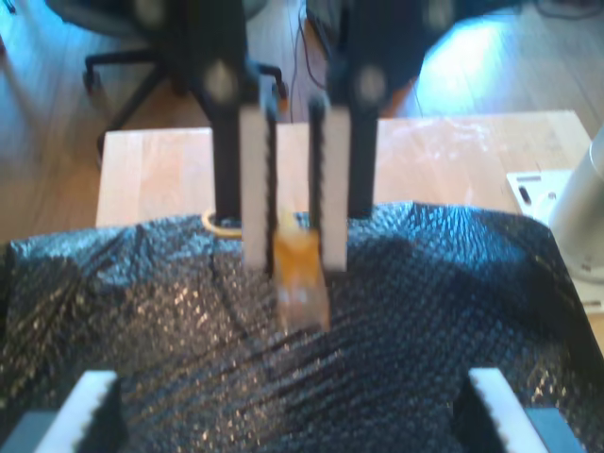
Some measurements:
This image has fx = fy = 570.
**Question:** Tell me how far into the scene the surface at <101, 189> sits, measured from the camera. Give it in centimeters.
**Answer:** 67.0 centimeters

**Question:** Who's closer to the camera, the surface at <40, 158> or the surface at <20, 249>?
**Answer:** The surface at <20, 249>

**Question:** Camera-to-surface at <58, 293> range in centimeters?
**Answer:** 49.0 centimeters

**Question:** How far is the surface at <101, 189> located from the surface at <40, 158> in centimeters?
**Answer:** 129.9 centimeters

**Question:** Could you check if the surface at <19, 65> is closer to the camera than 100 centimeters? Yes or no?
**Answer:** No

